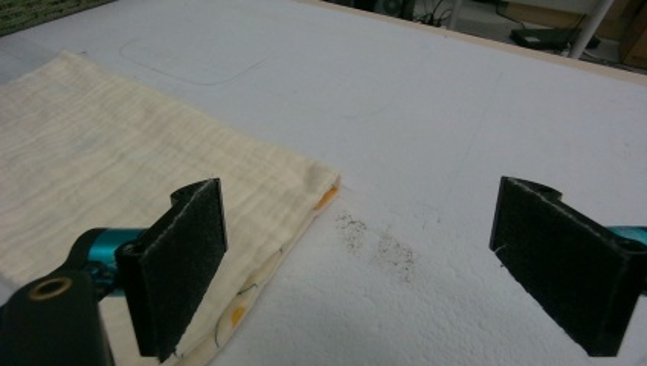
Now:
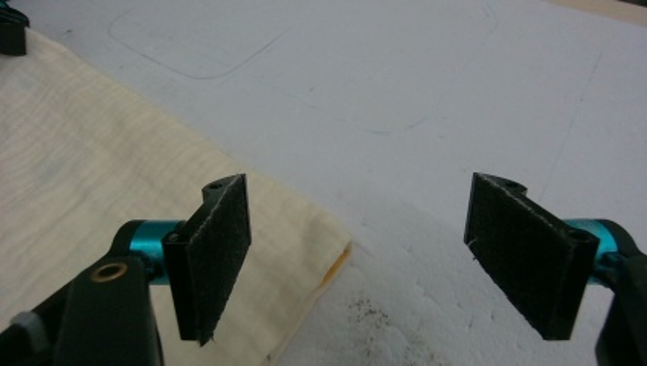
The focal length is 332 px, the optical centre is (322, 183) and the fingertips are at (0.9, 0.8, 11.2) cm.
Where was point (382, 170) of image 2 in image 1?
[353, 139]
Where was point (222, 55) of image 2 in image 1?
[221, 69]
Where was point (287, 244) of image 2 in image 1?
[293, 184]
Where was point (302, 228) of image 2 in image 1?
[303, 174]
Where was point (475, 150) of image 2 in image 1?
[419, 128]
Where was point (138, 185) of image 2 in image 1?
[167, 150]
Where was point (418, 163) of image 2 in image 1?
[380, 136]
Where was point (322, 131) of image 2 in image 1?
[307, 117]
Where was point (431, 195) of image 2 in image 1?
[390, 154]
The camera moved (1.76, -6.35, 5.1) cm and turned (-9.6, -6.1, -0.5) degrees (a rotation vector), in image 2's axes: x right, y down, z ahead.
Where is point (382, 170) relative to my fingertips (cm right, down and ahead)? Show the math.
Same point in image 1: (353, 139)
Lens distortion: small
Without the rotation = (353, 139) rotated by (9.6, 6.1, 0.5) degrees = (392, 80)
Disparity in y = 80 - 170 = -90 px
Pixels from centre = 80 - 183 = -103 px
Depth = (focal length * move down - pixels from centre * move ahead) / disparity = (332 * (-6.35) - (-103) * 5.1) / (-90) = (-2108.2 - (-525.3)) / (-90) = -1582.9 / (-90) = 17.6 cm
Right of the camera = (x - centre x) * depth / focal length = (382 - 322) * 17.6 / 332 = 3.2 cm
Down from the camera = (y - centre y) * depth / focal length = (170 - 183) * 17.6 / 332 = -0.7 cm
Offset = (right, down, depth) - fingertips = (3.2, -0.7, 17.6) - (0.9, 0.8, 11.2) = (2.3, -1.5, 6.4) cm
Between the fingers? no
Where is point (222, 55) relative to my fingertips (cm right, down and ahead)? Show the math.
Same point in image 1: (221, 69)
Lens distortion: small
Without the rotation = (221, 69) rotated by (9.6, 6.1, 0.5) degrees = (254, 6)
Disparity in y = 6 - 55 = -49 px
Pixels from centre = 6 - 183 = -177 px
Depth = (focal length * move down - pixels from centre * move ahead) / disparity = (332 * (-6.35) - (-177) * 5.1) / (-49) = (-2108.2 - (-902.7)) / (-49) = -1205.5 / (-49) = 24.6 cm
Right of the camera = (x - centre x) * depth / focal length = (222 - 322) * 24.6 / 332 = -7.4 cm
Down from the camera = (y - centre y) * depth / focal length = (55 - 183) * 24.6 / 332 = -9.5 cm
Offset = (right, down, depth) - fingertips = (-7.4, -9.5, 24.6) - (0.9, 0.8, 11.2) = (-8.3, -10.3, 13.4) cm
Between the fingers? no
